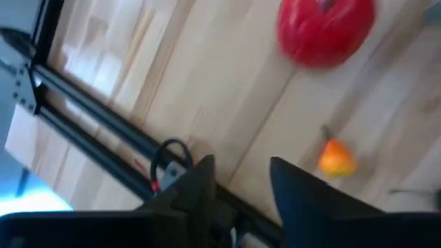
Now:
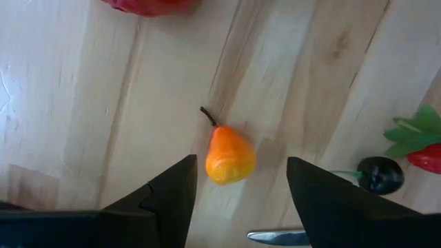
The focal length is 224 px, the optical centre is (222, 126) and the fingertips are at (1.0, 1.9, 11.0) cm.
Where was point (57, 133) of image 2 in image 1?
[224, 123]
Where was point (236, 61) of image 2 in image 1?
[352, 102]
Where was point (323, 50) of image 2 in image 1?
[419, 106]
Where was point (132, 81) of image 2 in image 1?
[280, 102]
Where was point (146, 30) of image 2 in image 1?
[298, 74]
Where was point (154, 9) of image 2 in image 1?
[312, 62]
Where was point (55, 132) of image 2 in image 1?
[223, 122]
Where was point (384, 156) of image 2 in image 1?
out of view
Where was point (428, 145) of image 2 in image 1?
out of view
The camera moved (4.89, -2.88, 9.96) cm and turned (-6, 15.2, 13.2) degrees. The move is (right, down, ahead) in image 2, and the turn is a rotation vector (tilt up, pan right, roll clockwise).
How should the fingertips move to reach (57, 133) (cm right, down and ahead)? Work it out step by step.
Match in image 1: (224, 123)
Lens distortion: small
With the camera's turn undone = (224, 123) rotated by (6, -15.2, -13.2) degrees = (160, 106)
Shift in x = 160 − 57 = 103 px
Pixels from centre = 160 − 222 = -62 px
Depth = (focal length × move right − pixels from centre × move ahead) ÷ shift = (224 × 4.89 − (-62) × 9.96) ÷ 103 = (1095.36 − (-617.52)) ÷ 103 = 1712.88 ÷ 103 = 16.6 cm
Right of the camera ≈ -12.4 cm
Down from the camera ≈ 0.5 cm
Offset = (right, down, depth) − fingertips = (-12.4, 0.5, 16.6) − (1.0, 1.9, 11.0) = (-13.4, -1.4, 5.6) cm
Would the fingertips close on that exact spot? no
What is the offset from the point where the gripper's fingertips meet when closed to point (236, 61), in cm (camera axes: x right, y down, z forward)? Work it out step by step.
Match in image 1: (352, 102)
Lens distortion: small
With the camera's turn undone = (352, 102) rotated by (6, -15.2, -13.2) degrees = (274, 61)
Shift in x = 274 − 236 = 38 px
Pixels from centre = 274 − 222 = 52 px
Depth = (focal length × move right − pixels from centre × move ahead) ÷ shift = (224 × 4.89 − 52 × 9.96) ÷ 38 = (1095.36 − 517.92) ÷ 38 = 577.44 ÷ 38 = 15.2 cm
Right of the camera = (x − centre x) × depth ÷ focal length = (236 − 222) × 15.2 ÷ 224 = 0.9 cm
Down from the camera = (y − centre y) × depth ÷ focal length = (61 − 126) × 15.2 ÷ 224 = -4.4 cm
Offset = (right, down, depth) − fingertips = (0.9, -4.4, 15.2) − (1.0, 1.9, 11.0) = (-0.1, -6.3, 4.2) cm
Would the fingertips close on that exact spot? no
